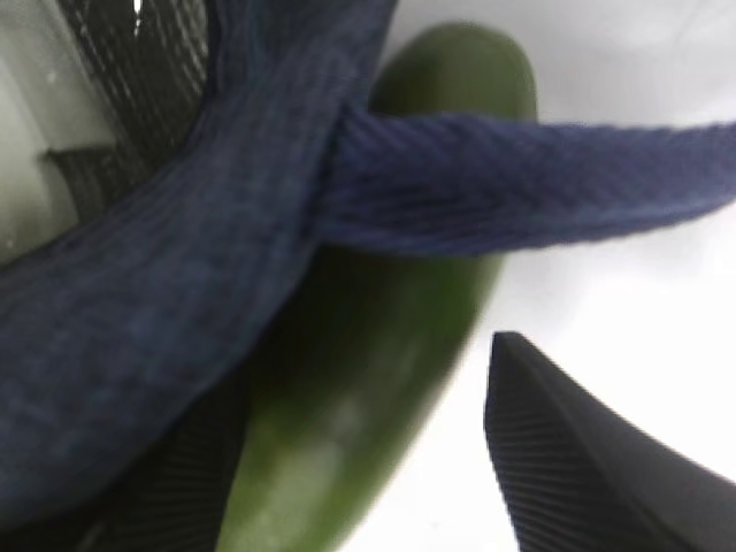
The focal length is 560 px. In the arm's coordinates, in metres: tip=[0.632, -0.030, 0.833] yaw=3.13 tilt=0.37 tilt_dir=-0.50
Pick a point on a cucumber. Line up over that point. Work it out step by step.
Cucumber: at (351, 367)
Spot straight below the gripper: (370, 366)
Error right in the image ~ -0.004 m
Error up in the image ~ 0.000 m
Image right, in the arm's axes = (cos(yaw), sin(yaw)) = (cos(3.13), sin(3.13)) = (-1.000, 0.012)
Image up, in the arm's axes = (-sin(yaw), cos(yaw)) = (-0.012, -1.000)
Move = error right * image right + error up * image up = -0.004 * (-1.000, 0.012) + 0.000 * (-0.012, -1.000) = (0.004, 0.000) m
Target = tip + move = (0.632, -0.030) + (0.004, 0.000) = (0.636, -0.030) m
Length of the move = sqrt(0.004**2 + 0.000**2) = 0.004 m
Lined up to begin with (within 0.02 m)? 0.004 < 0.02, so yes
